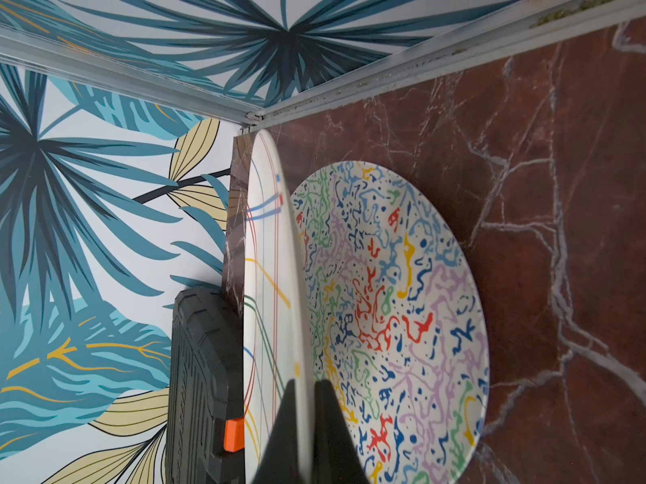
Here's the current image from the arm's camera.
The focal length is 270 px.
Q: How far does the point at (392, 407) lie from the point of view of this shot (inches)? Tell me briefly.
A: I'd estimate 7.9 inches.
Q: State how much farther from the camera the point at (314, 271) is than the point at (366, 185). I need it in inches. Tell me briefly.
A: That's about 2.4 inches.
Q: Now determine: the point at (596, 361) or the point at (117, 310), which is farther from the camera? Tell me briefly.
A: The point at (117, 310) is more distant.
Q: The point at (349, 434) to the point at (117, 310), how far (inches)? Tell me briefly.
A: roughly 20.8 inches
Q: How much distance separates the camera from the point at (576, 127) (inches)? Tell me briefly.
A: 5.2 inches.
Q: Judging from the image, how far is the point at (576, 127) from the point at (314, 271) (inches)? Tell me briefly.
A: I'd say 8.1 inches.
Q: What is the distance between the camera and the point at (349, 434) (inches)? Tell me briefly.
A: It's 2.8 inches away.
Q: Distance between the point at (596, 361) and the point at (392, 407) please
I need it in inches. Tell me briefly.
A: My estimate is 4.7 inches.
